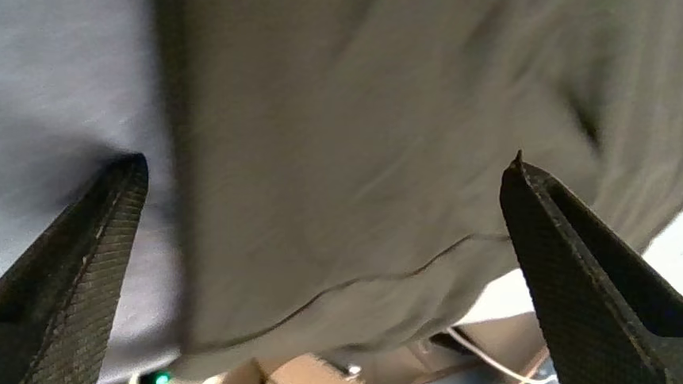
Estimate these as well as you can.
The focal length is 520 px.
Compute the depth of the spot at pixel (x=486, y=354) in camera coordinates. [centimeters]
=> 136.4 centimetres
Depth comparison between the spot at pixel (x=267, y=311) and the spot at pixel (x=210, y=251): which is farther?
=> the spot at pixel (x=267, y=311)
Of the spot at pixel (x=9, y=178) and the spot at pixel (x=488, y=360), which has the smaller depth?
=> the spot at pixel (x=9, y=178)
